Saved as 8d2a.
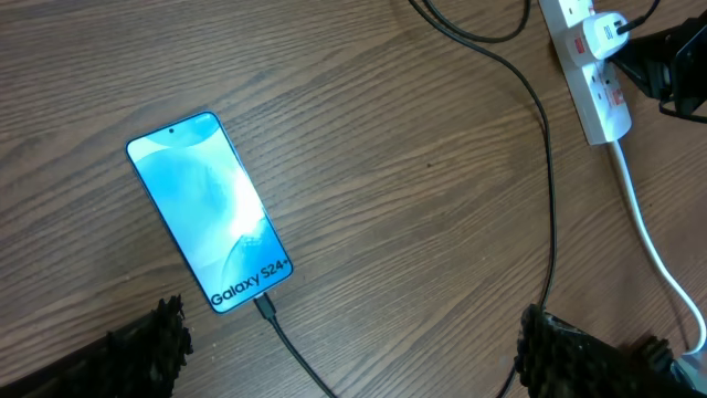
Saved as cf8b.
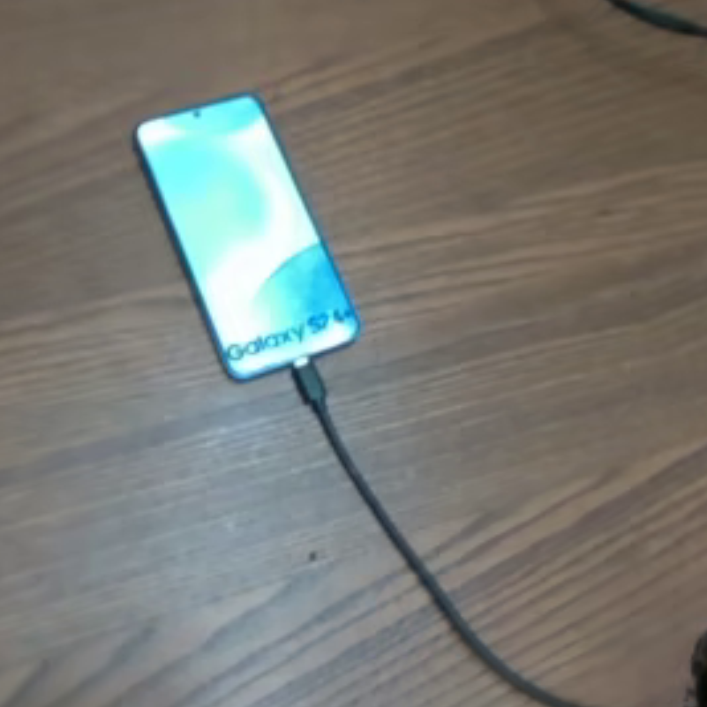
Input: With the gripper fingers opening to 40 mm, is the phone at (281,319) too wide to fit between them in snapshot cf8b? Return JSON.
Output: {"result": true}
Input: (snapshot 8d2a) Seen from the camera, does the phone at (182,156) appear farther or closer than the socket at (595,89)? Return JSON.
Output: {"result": "closer"}
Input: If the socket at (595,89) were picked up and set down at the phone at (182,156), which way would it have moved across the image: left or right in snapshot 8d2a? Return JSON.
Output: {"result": "left"}
